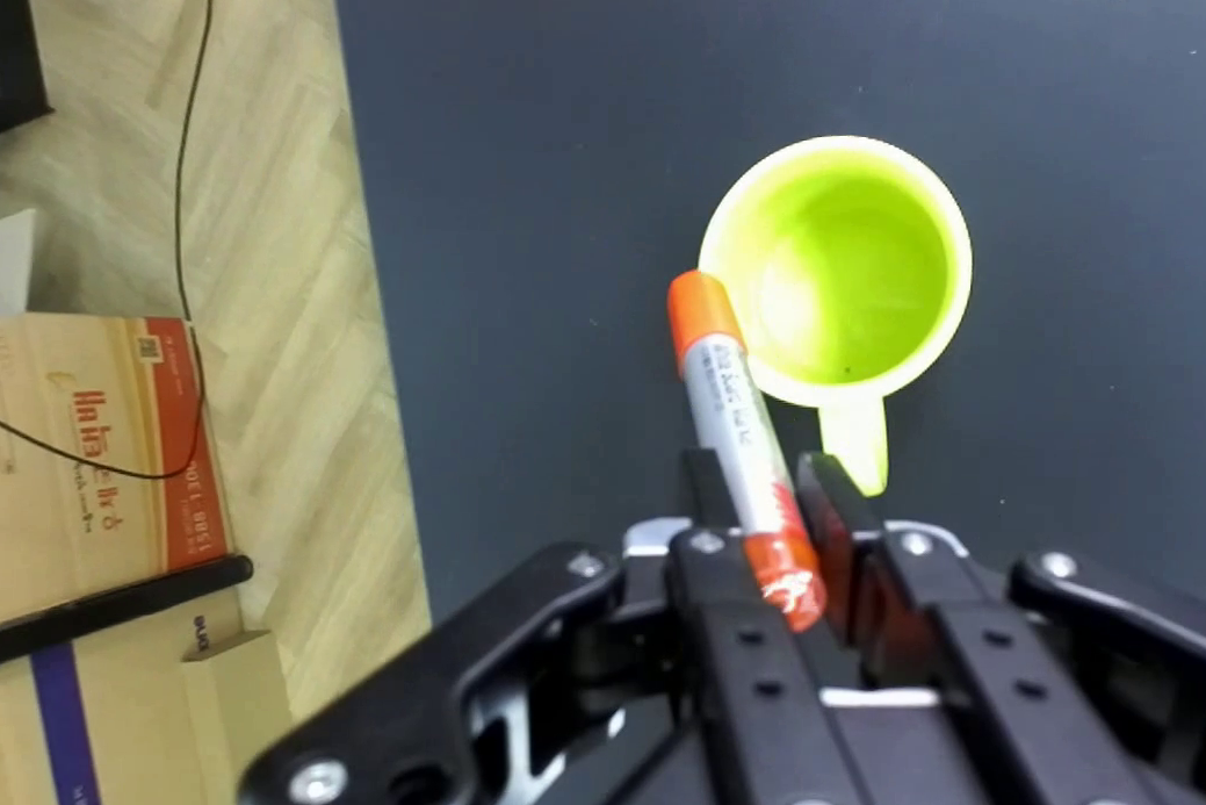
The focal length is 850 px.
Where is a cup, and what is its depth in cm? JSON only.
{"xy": [837, 235], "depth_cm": 33.7}
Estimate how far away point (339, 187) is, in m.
1.338
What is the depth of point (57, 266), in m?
1.578
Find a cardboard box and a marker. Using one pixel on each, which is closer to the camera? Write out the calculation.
Cardboard box: at (58, 529), depth: about 121.0 cm
Marker: at (729, 412), depth: about 17.8 cm
Comparison: 17.8 < 121.0
Closer to the camera: marker
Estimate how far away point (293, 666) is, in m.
1.460
